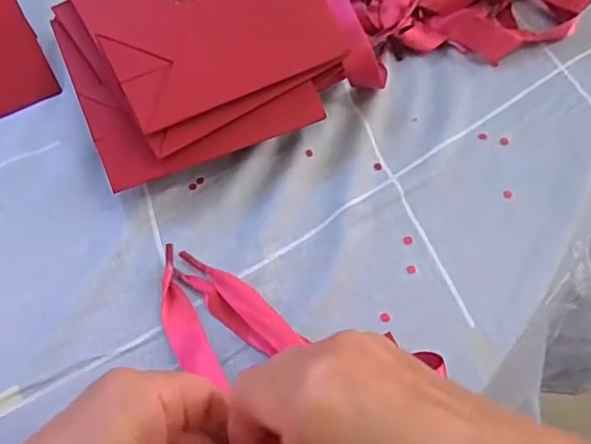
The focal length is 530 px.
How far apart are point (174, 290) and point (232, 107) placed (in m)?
0.116

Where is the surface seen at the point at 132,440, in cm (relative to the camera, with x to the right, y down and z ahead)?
(-5.7, 7.7, 17.6)

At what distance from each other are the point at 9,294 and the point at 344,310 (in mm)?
196

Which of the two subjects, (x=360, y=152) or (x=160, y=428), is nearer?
(x=160, y=428)

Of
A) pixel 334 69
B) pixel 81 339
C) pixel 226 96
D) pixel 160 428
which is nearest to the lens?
pixel 160 428

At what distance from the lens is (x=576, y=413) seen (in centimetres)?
146.4

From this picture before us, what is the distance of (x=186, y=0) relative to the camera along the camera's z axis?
34.3cm

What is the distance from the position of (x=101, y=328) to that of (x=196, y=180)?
114 millimetres

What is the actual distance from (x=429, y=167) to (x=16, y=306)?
0.275 metres

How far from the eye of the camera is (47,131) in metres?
0.347

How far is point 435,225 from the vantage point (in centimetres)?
35.3

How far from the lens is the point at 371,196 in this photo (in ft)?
1.151

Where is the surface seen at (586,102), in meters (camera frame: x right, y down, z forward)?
(0.199, -0.081, 0.422)

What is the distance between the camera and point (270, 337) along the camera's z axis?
28.1 cm

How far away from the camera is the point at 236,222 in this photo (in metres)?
0.331

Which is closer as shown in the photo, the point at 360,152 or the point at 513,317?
the point at 513,317

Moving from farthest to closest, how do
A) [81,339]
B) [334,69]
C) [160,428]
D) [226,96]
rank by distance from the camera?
[334,69], [226,96], [81,339], [160,428]

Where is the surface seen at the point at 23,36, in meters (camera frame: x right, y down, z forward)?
(-0.191, -0.131, 0.360)

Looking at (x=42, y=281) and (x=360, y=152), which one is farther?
(x=360, y=152)

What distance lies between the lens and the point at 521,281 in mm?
342

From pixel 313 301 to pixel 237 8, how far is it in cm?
19.0

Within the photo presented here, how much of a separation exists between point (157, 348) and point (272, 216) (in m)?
0.109

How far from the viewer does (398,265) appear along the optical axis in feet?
1.096
